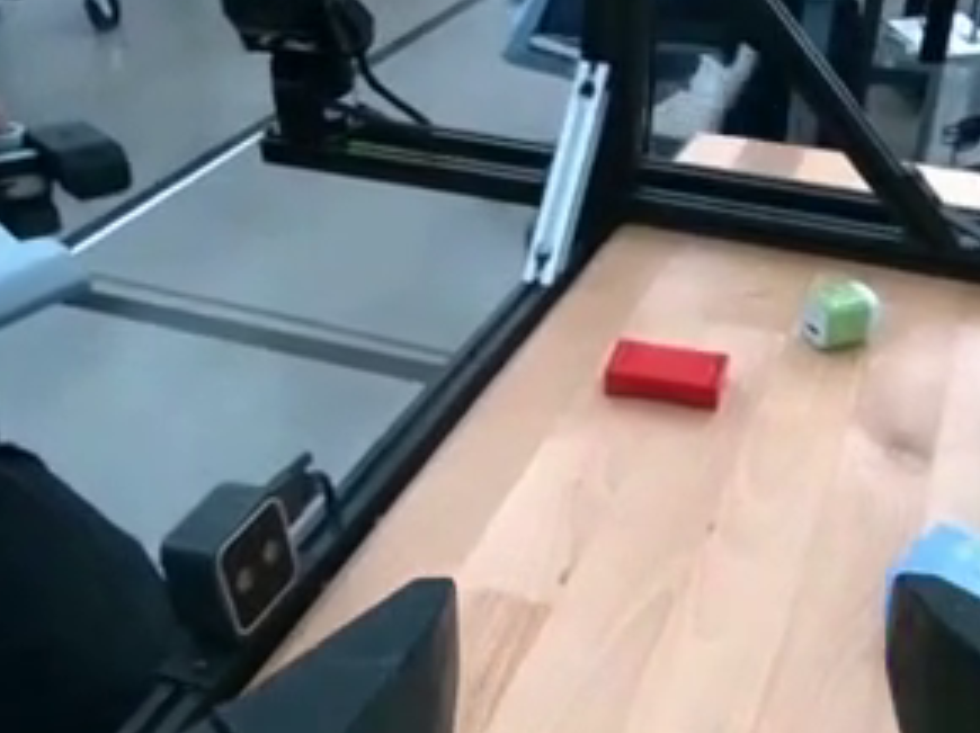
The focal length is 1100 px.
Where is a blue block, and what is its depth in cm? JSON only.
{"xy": [968, 552], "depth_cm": 45.4}
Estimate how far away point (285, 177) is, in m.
2.928
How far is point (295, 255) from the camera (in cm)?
255.2
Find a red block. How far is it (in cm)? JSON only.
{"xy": [650, 373], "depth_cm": 58.3}
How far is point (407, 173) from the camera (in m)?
0.824
